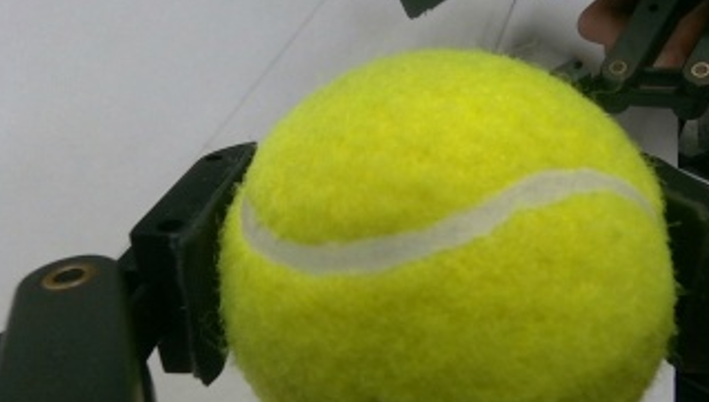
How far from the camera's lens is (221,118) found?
205mm

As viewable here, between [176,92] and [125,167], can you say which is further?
[176,92]

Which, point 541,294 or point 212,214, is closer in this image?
point 541,294

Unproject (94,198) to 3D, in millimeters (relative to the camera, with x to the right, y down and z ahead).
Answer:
(-91, -1, 177)

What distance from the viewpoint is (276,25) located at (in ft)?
0.794

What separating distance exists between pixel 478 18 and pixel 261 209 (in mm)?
244

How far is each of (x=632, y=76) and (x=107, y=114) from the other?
7.52 inches

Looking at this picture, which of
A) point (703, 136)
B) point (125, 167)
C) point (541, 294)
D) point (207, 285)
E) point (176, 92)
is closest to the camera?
point (541, 294)

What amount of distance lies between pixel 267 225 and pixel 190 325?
2.7 cm

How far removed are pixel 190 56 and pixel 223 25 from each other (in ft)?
0.085

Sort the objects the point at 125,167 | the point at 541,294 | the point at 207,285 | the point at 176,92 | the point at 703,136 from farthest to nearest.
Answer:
the point at 703,136 → the point at 176,92 → the point at 125,167 → the point at 207,285 → the point at 541,294

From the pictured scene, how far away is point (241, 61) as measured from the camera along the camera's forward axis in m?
0.225

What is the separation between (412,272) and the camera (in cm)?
5.6

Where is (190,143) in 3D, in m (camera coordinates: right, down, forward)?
(-0.064, -0.023, 0.196)

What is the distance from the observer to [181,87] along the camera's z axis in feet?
0.691

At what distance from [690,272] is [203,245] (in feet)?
0.263

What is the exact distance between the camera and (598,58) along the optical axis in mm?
270

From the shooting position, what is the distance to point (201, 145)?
0.644 feet

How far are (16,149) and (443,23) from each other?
0.204 m

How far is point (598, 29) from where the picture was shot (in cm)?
19.4

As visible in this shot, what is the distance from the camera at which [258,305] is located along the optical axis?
6.6 cm

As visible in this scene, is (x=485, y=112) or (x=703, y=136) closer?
(x=485, y=112)

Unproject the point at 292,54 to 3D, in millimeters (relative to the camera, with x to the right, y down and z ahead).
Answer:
(-29, -69, 233)
